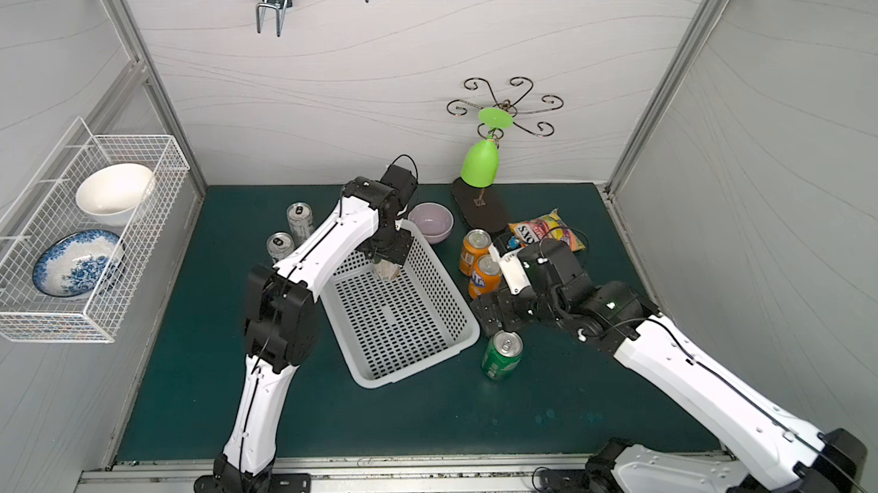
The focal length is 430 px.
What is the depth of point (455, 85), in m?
1.030
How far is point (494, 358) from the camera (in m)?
0.822
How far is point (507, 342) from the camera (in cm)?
82.3
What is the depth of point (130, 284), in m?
0.640
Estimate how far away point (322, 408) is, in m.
0.851
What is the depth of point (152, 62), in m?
0.965
